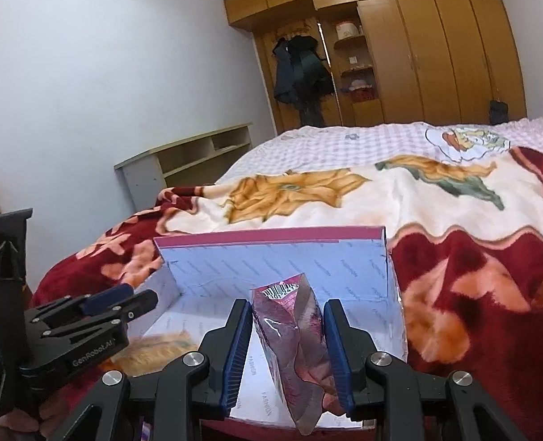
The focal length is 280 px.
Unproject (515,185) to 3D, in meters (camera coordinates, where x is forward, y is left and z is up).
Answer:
(0.384, -0.483, 0.080)

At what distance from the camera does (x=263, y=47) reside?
3.124m

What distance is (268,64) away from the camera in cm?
320.8

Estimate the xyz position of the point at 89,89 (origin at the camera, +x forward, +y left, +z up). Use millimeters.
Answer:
(1313, 1156, 843)

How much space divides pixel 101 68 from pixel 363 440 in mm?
2073

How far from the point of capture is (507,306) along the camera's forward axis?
0.143 metres

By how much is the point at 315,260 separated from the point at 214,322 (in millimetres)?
134

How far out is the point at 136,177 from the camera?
1516 mm

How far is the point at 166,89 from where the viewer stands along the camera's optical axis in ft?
6.229

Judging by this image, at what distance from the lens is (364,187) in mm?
555

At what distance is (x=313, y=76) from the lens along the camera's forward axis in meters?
2.860

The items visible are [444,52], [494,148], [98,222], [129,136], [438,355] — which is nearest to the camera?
[438,355]

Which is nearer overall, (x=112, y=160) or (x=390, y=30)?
(x=112, y=160)

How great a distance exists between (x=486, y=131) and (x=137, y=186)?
1.775m

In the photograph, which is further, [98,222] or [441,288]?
[98,222]

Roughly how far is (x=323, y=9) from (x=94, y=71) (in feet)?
7.621

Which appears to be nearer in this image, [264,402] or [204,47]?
[264,402]

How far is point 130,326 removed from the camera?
0.276 m

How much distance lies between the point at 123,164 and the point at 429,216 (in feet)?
5.364

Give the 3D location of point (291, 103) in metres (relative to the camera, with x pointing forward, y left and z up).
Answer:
(3.232, -0.229, 1.474)

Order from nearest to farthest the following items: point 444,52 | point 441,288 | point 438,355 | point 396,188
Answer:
point 438,355 → point 441,288 → point 396,188 → point 444,52

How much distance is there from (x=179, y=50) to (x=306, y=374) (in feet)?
8.538

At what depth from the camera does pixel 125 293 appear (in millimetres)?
232
